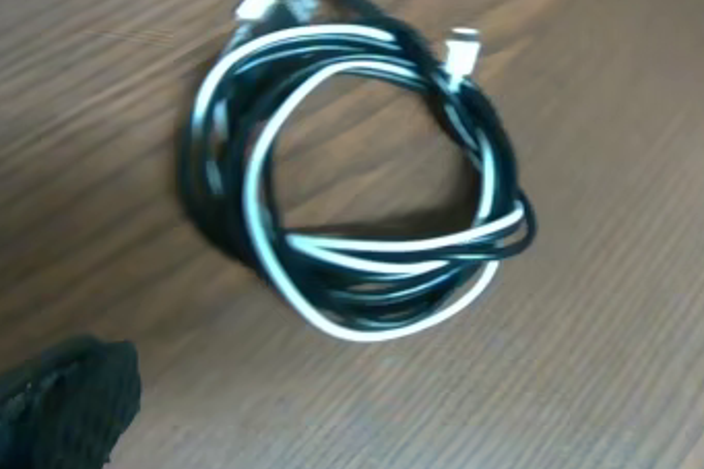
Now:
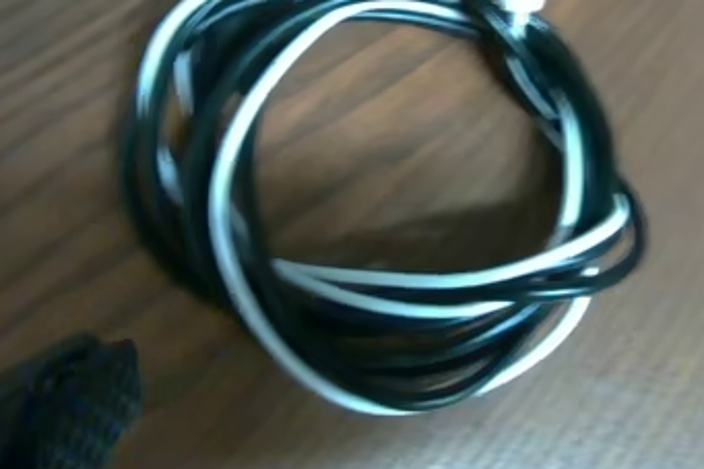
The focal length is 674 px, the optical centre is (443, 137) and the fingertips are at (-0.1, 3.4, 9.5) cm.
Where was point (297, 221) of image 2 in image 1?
[297, 209]
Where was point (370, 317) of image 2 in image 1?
[349, 272]
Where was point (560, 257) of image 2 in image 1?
[477, 234]
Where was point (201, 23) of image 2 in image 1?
[236, 70]
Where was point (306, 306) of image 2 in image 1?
[306, 263]
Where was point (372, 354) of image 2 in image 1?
[349, 297]
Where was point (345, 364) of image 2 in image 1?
[331, 303]
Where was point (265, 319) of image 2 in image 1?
[280, 267]
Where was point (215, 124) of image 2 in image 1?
[246, 140]
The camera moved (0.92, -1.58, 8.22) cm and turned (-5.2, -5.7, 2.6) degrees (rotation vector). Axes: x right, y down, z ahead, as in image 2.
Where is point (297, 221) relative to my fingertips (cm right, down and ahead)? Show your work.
Same point in image 1: (297, 209)
Lens distortion: small
With the camera's turn undone = (297, 209) rotated by (5.2, 5.7, -2.6) degrees = (369, 152)
Shift in x = 369 - 297 = 72 px
Pixels from centre = 369 - 443 = -74 px
Depth = (focal length * move right - pixels from centre * move ahead) / shift = (674 * 0.92 - (-74) * 8.22) / 72 = (620.08 - (-608.28)) / 72 = 1228.36 / 72 = 17.1 cm
Right of the camera = (x - centre x) * depth / focal length = (297 - 443) * 17.1 / 674 = -3.7 cm
Down from the camera = (y - centre y) * depth / focal length = (221 - 137) * 17.1 / 674 = 2.1 cm
Offset = (right, down, depth) - fingertips = (-3.7, 2.1, 17.1) - (-0.1, 3.4, 9.5) = (-3.6, -1.3, 7.6) cm
Would closing now pinch that exact spot? no
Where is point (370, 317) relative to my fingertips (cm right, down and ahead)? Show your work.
Same point in image 1: (349, 272)
Lens distortion: small
With the camera's turn undone = (349, 272) rotated by (5.2, 5.7, -2.6) degrees = (422, 211)
Shift in y = 211 - 317 = -106 px
Pixels from centre = 211 - 137 = 74 px
Depth = (focal length * move down - pixels from centre * move ahead) / shift = (674 * (-1.58) - 74 * 8.22) / (-106) = (-1064.92 - 608.28) / (-106) = -1673.2 / (-106) = 15.8 cm
Right of the camera = (x - centre x) * depth / focal length = (370 - 443) * 15.8 / 674 = -1.7 cm
Down from the camera = (y - centre y) * depth / focal length = (317 - 137) * 15.8 / 674 = 4.2 cm
Offset = (right, down, depth) - fingertips = (-1.7, 4.2, 15.8) - (-0.1, 3.4, 9.5) = (-1.6, 0.8, 6.3) cm
Would closing now pinch that exact spot? no
